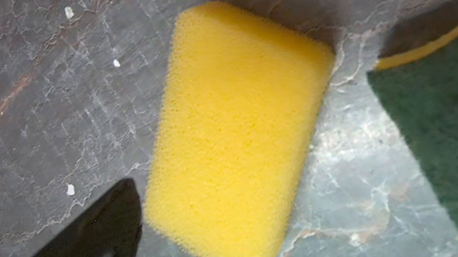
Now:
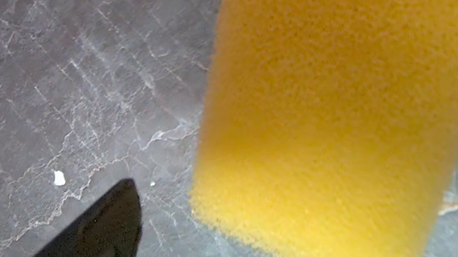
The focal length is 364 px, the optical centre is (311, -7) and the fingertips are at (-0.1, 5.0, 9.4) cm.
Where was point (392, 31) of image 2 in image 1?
[251, 123]
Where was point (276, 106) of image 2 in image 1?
[192, 160]
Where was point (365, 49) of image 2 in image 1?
[237, 131]
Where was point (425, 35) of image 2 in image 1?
[266, 125]
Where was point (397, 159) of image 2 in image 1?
[254, 195]
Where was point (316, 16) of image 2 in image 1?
[213, 112]
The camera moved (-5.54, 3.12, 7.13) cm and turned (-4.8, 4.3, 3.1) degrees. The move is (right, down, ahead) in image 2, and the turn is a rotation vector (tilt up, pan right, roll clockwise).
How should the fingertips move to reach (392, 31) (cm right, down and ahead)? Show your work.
In image 1: (251, 123)
Lens distortion: small
With the camera's turn undone = (251, 123) rotated by (4.8, -4.3, -3.1) degrees = (231, 95)
Shift in x = 231 - 392 = -161 px
Pixels from centre = 231 - 311 = -80 px
Depth = (focal length · move right - pixels from centre · move ahead) / shift = (364 · (-5.54) - (-80) · 7.13) / (-161) = (-2016.56 - (-570.4)) / (-161) = -1446.16 / (-161) = 9.0 cm
Right of the camera = (x - centre x) · depth / focal length = (392 - 311) · 9.0 / 364 = 2.0 cm
Down from the camera = (y - centre y) · depth / focal length = (31 - (-7)) · 9.0 / 364 = 0.9 cm
Offset = (right, down, depth) - fingertips = (2.0, 0.9, 9.0) - (-0.1, 5.0, 9.4) = (2.1, -4.1, -0.4) cm
Is that point where the fingertips would close? no
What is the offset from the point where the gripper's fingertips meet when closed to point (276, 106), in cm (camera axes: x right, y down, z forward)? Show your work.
In image 1: (192, 160)
Lens distortion: small
With the camera's turn undone = (192, 160) rotated by (4.8, -4.3, -3.1) degrees = (174, 135)
Shift in x = 174 - 276 = -102 px
Pixels from centre = 174 - 311 = -137 px
Depth = (focal length · move right - pixels from centre · move ahead) / shift = (364 · (-5.54) - (-137) · 7.13) / (-102) = (-2016.56 - (-976.81)) / (-102) = -1039.75 / (-102) = 10.2 cm
Right of the camera ≈ -1.0 cm
Down from the camera ≈ 3.0 cm
Offset = (right, down, depth) - fingertips = (-1.0, 3.0, 10.2) - (-0.1, 5.0, 9.4) = (-0.9, -2.0, 0.8) cm
Is that point where the fingertips would close? no
